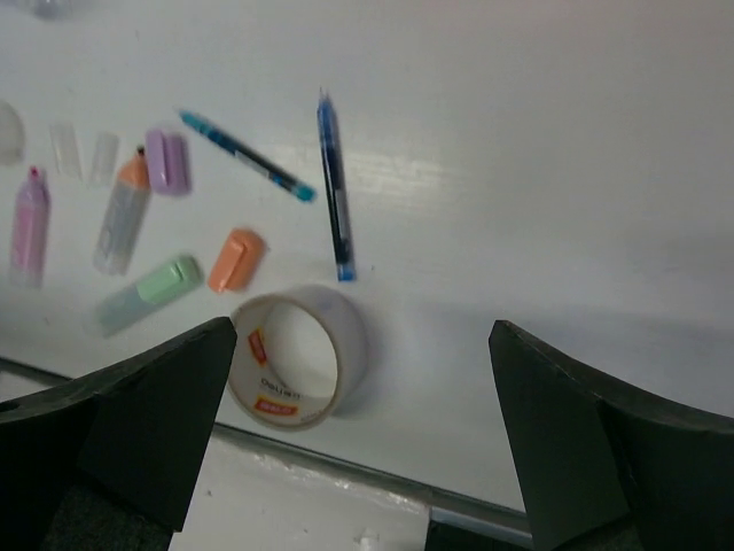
Would you say the large tape roll at pixel (350, 346) sits under 0.1 m away from the camera?
No.
Work out how far the teal pen at pixel (244, 155) is from the camera's viewpoint. Round it. Reply in plain English.
That's 0.30 m.
What's the as-the-crow-flies distance from the large tape roll at pixel (350, 346) to the blue pen at pixel (334, 189)? Round it. Reply in plain English.
About 0.10 m, straight-line.
Need depth of the blue pen at pixel (334, 189) from the camera. Round it. Reply in plain English.
0.28 m from the camera.
Camera-to-point (695, 124) range? Round it. Reply in plain English.
Estimated at 0.23 m.
Of the two, point (231, 388) and point (695, 248), which is closest to the camera? Reply in plain English.
Point (695, 248) is nearer.
How far into the scene is point (368, 331), counting from the camera? Round it. Reply in plain English.
The depth is 0.30 m.
